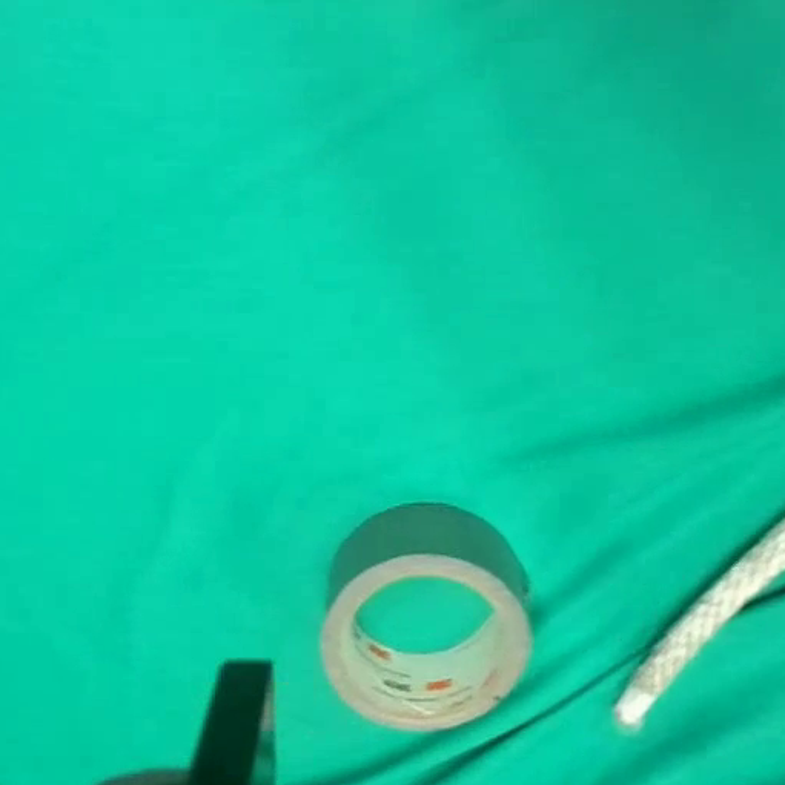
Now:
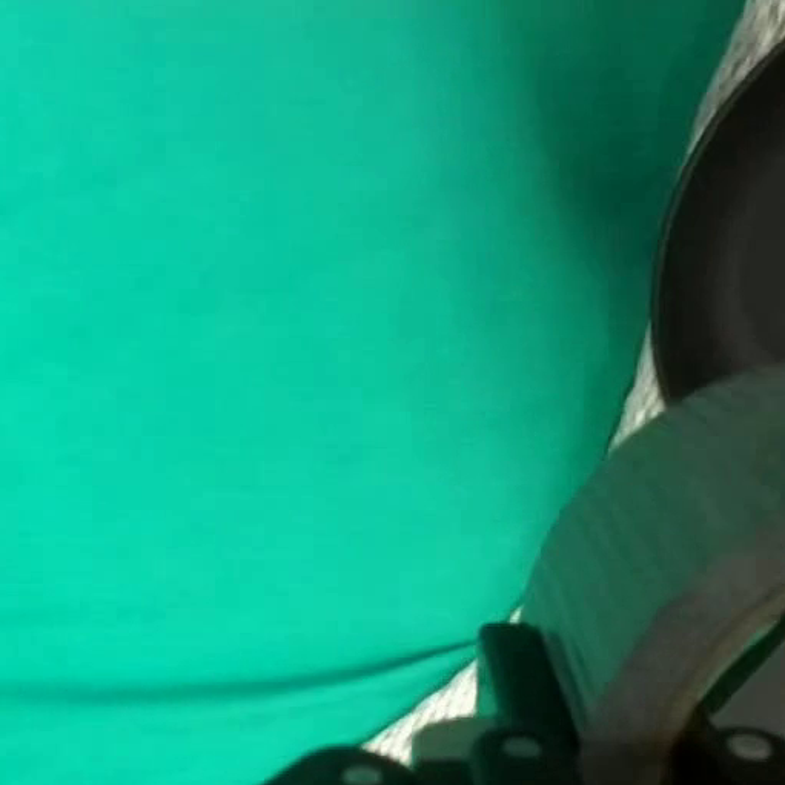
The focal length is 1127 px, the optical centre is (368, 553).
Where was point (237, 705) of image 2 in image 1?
[783, 397]
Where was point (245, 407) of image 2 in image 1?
[768, 96]
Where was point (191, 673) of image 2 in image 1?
[734, 379]
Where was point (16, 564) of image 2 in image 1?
[559, 320]
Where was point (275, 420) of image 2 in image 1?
out of view
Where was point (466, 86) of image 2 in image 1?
out of view
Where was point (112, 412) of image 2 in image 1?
[639, 141]
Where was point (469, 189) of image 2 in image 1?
out of view
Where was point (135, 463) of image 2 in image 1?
[665, 185]
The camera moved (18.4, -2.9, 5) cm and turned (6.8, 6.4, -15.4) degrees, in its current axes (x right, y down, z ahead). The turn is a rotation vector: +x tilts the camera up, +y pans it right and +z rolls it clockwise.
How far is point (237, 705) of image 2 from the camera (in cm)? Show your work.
Match in image 1: (783, 397)
Lens distortion: small
Corrected for the turn = (783, 397) rotated by (-6.8, -6.4, 15.4) degrees = (653, 628)
Disparity in x = 653 - 237 = 416 px
Pixels from centre = 653 - 368 = 285 px
Depth = (focal length * move right - pixels from centre * move ahead) / disparity = (1127 * 18.4 - 285 * 5) / 416 = (20736.8 - 1425) / 416 = 19311.8 / 416 = 46.4 cm
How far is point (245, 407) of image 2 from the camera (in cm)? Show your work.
Match in image 1: (768, 96)
Lens distortion: small
Corrected for the turn = (768, 96) rotated by (-6.8, -6.4, 15.4) degrees = (703, 353)
Disparity in x = 703 - 245 = 458 px
Pixels from centre = 703 - 368 = 335 px
Depth = (focal length * move right - pixels from centre * move ahead) / disparity = (1127 * 18.4 - 335 * 5) / 458 = (20736.8 - 1675) / 458 = 19061.8 / 458 = 41.6 cm
